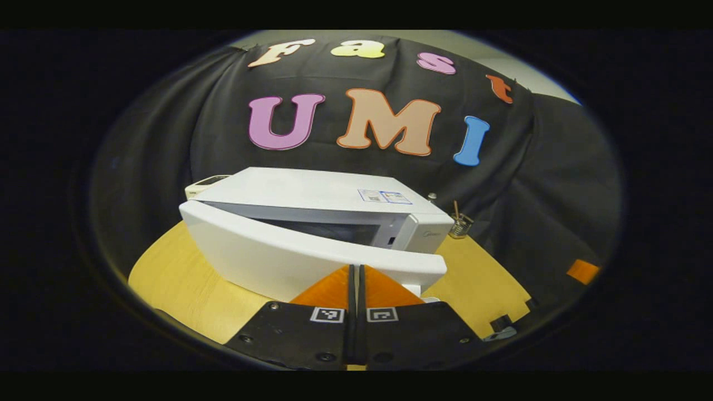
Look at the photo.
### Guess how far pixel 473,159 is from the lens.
about 632 mm

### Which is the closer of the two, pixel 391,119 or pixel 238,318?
pixel 238,318

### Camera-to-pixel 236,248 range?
about 164 mm

